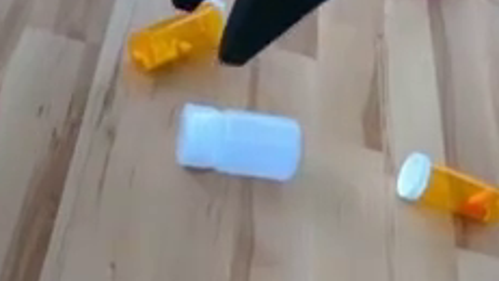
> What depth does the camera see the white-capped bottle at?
Around 14.3 inches.
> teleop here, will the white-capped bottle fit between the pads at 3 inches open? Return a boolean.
True
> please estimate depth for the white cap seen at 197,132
The white cap seen at 197,132 sits about 14.2 inches away.
